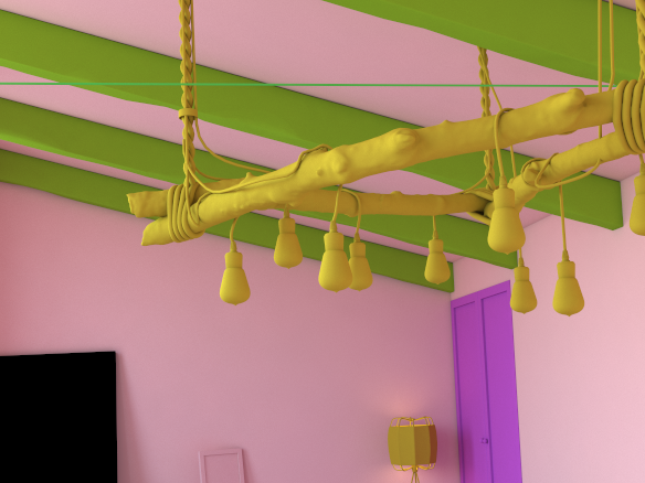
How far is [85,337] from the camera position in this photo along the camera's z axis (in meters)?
8.87

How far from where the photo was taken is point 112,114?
23.0 ft

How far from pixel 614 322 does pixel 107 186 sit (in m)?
4.89

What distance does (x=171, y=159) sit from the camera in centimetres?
735

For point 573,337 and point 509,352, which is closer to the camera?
point 573,337

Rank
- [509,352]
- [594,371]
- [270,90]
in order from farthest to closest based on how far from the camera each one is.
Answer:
[509,352] > [594,371] > [270,90]

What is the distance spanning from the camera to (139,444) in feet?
28.8

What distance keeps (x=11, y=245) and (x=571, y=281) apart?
6.80 metres

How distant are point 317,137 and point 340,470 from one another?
4.34 m

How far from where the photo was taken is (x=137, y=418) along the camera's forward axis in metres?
8.82

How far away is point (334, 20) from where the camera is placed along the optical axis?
462cm

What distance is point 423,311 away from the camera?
939 centimetres

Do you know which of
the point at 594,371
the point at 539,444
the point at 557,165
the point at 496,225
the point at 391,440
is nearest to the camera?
the point at 496,225

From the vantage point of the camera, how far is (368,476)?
29.7 feet

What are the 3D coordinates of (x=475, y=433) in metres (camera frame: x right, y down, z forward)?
(1.39, 1.76, 8.78)

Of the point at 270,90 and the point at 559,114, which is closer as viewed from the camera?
the point at 559,114

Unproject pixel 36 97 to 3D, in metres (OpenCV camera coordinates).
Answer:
(-1.98, -0.99, 7.02)

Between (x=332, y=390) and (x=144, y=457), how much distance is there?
1811 mm

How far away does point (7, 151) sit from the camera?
890cm

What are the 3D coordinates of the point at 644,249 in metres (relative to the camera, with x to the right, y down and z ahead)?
(1.87, 0.05, 5.61)

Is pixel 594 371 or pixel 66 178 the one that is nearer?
pixel 594 371

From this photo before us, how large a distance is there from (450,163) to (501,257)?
2082 millimetres

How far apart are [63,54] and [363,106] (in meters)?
1.67
